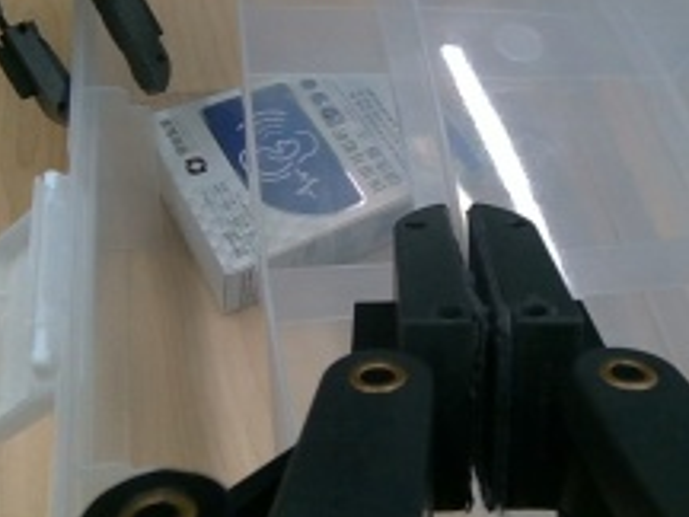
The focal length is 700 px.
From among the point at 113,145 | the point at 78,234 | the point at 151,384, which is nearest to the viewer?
the point at 78,234

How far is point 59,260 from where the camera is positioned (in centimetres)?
20.7

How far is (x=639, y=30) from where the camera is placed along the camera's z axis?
0.245 m

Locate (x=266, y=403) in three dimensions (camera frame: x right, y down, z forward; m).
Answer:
(-0.031, 0.059, 0.292)

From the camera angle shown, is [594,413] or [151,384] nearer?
[594,413]

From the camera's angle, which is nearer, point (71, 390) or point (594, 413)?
point (594, 413)

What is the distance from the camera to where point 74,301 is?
203 millimetres

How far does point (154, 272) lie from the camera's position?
31.1cm

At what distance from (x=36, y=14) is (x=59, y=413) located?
0.270 meters

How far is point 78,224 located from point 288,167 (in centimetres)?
10.9

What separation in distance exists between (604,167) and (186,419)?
0.607 feet

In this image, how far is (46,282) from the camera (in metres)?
0.204

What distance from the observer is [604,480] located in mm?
63

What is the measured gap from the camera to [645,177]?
21.5cm

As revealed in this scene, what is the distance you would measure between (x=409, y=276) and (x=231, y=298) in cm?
21.7

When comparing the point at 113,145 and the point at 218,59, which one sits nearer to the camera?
the point at 113,145

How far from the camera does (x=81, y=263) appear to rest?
0.210 m

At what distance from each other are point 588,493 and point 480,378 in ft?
0.057

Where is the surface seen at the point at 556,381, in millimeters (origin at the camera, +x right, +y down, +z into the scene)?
(24, 14, 77)

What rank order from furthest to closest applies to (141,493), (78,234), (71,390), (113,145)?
(113,145), (78,234), (71,390), (141,493)

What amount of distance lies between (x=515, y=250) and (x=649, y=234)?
0.446ft

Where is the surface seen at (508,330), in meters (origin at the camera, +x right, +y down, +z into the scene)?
(0.019, 0.008, 0.078)

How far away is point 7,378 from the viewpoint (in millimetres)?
221
